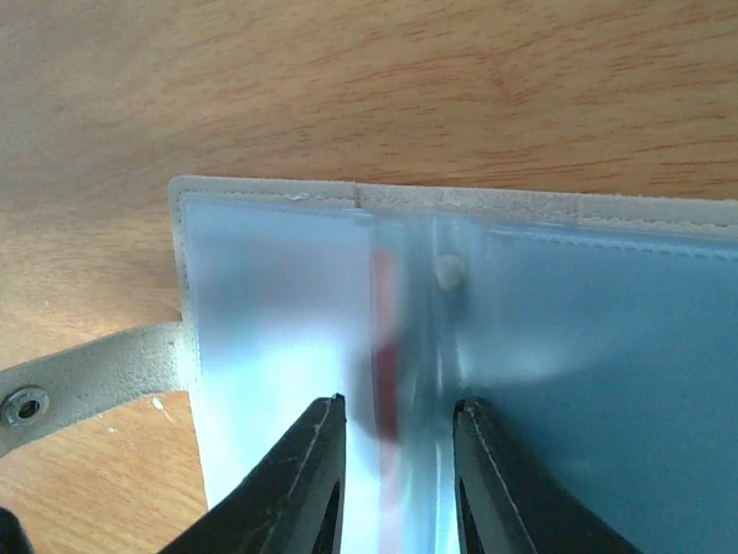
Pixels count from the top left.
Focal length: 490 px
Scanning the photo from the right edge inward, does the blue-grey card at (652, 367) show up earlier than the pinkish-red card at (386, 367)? yes
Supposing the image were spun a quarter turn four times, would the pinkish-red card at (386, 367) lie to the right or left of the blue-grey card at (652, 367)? left
